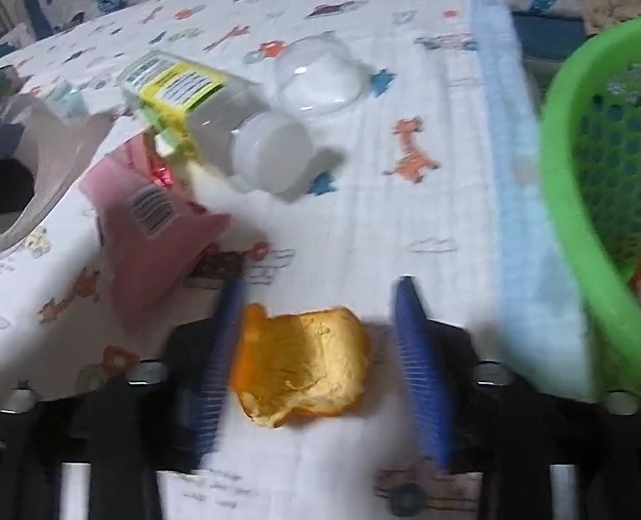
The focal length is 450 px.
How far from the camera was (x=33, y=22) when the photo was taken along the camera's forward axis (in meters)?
1.34

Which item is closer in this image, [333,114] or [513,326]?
[513,326]

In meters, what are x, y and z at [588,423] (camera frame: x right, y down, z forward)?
(0.049, 0.033, 0.070)

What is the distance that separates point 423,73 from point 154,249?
0.662 ft

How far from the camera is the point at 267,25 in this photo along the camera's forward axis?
0.38 meters

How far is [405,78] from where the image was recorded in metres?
0.28

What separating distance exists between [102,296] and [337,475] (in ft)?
0.52

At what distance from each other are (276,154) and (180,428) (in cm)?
16.1

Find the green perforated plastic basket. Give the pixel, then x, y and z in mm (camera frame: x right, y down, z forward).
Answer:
[562, 143], at (104, -46, 166)

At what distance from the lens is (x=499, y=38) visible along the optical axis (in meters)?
0.28

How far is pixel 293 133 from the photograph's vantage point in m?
0.21

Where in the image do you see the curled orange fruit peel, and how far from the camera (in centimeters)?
[299, 368], 15.7 centimeters

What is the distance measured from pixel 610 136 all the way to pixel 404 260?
16.4 cm

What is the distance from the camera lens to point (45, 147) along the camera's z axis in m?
0.13

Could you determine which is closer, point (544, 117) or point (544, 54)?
point (544, 117)

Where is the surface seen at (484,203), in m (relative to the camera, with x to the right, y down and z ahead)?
(0.078, -0.025, 0.202)

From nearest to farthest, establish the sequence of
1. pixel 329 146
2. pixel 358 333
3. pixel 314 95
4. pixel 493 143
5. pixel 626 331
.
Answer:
1. pixel 626 331
2. pixel 358 333
3. pixel 493 143
4. pixel 329 146
5. pixel 314 95

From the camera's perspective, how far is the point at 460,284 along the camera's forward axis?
0.596ft

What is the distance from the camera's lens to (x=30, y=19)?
132.8 centimetres
